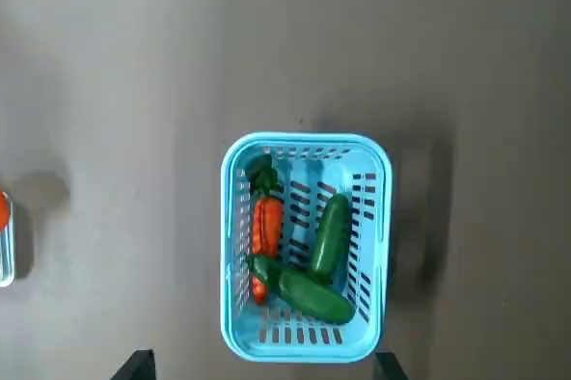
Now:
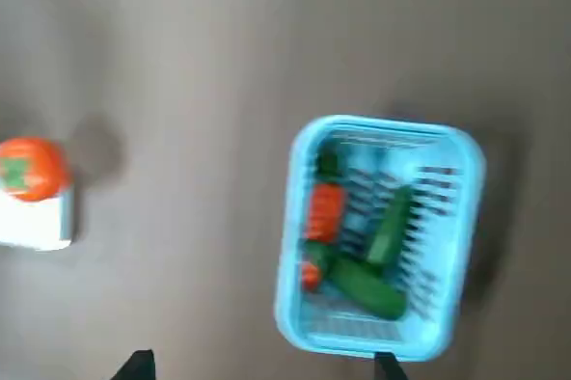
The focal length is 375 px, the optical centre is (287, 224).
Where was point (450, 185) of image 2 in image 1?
[375, 189]
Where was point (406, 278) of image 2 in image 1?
[354, 283]
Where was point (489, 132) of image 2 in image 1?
[416, 137]
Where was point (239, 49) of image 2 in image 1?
[171, 78]
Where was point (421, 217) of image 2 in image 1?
[359, 223]
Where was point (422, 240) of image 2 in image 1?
[361, 245]
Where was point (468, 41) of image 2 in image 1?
[385, 55]
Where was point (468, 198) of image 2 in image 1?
[388, 199]
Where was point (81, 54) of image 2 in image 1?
[18, 94]
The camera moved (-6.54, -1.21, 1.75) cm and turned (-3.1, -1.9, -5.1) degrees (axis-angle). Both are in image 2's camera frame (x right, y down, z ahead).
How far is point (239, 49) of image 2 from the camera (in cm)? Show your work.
In image 1: (171, 78)
Lens distortion: small
Without the rotation = (171, 78) rotated by (3.1, 1.9, 5.1) degrees = (196, 46)
Shift in x = 196 - 239 = -43 px
Pixels from centre = 196 - 287 = -91 px
Depth = (focal length * move right - pixels from centre * move ahead) / shift = (375 * (-6.54) - (-91) * 1.75) / (-43) = (-2452.5 - (-159.25)) / (-43) = -2293.25 / (-43) = 53.3 cm
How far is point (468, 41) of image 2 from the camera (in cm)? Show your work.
In image 1: (385, 55)
Lens distortion: small
Without the rotation = (385, 55) rotated by (3.1, 1.9, 5.1) degrees = (417, 39)
Shift in x = 417 - 468 = -51 px
Pixels from centre = 417 - 287 = 130 px
Depth = (focal length * move right - pixels from centre * move ahead) / shift = (375 * (-6.54) - 130 * 1.75) / (-51) = (-2452.5 - 227.5) / (-51) = -2680 / (-51) = 52.5 cm
